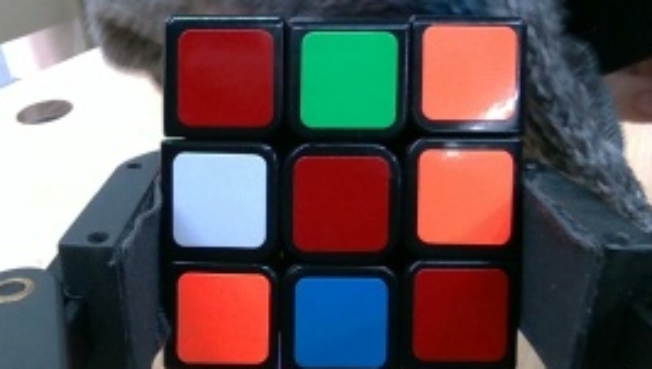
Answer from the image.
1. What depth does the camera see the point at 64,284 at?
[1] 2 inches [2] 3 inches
[2]
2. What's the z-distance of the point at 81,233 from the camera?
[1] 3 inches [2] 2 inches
[1]
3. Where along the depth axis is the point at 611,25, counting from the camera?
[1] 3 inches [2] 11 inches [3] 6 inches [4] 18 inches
[3]
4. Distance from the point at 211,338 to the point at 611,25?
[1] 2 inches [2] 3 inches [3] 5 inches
[3]
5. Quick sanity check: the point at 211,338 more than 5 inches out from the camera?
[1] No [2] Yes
[1]
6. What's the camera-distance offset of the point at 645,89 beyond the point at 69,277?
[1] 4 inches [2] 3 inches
[1]
